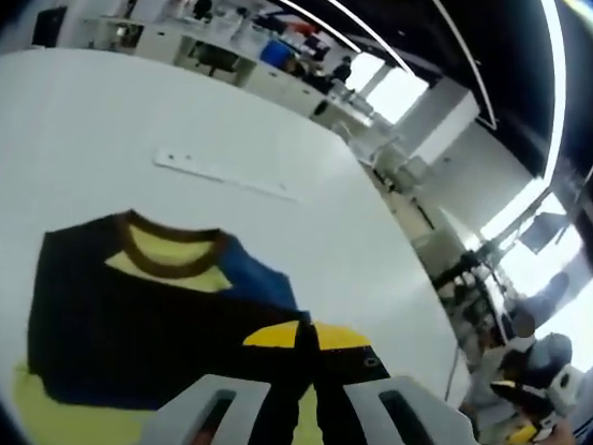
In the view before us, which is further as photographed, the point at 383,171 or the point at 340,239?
the point at 383,171

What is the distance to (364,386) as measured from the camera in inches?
2.23

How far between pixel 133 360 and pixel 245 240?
221mm

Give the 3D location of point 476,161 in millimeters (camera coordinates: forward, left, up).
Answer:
(3524, -3743, 1308)

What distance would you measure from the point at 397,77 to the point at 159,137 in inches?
295.41

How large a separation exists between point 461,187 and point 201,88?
491.4cm

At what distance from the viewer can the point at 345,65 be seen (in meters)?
3.778

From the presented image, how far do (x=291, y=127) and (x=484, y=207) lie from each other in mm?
4500

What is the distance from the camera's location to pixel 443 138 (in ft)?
11.235

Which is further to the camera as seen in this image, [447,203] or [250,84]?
[447,203]

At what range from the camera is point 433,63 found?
3.384m

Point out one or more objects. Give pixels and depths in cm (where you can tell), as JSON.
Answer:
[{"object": "dark navy garment", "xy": [124, 319], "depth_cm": 14.9}, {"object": "yellow template", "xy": [58, 430]}, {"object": "white table", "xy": [80, 136]}, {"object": "thin pale strip", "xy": [224, 174], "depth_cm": 39.1}]

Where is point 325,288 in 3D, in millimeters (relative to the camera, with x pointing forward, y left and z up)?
(346, -45, -105)

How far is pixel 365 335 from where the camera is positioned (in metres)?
0.322

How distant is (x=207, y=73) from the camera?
2394 millimetres

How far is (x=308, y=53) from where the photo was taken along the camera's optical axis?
4.002 meters

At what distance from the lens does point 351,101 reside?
3.743m

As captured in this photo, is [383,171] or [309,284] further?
[383,171]
